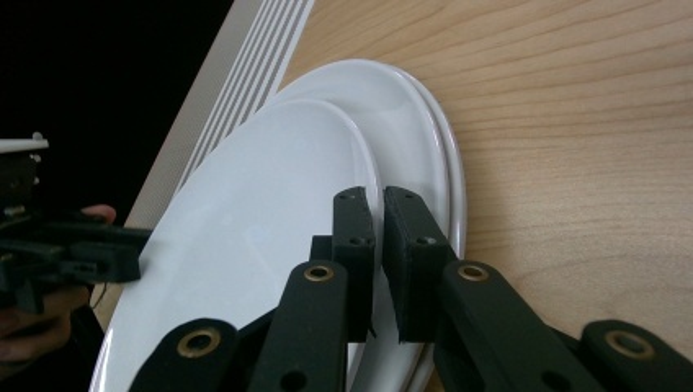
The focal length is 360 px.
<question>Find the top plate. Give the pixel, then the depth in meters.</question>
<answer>(263, 221), 0.194 m</answer>
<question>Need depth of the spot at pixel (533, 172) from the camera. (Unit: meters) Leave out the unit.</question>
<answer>0.111</answer>
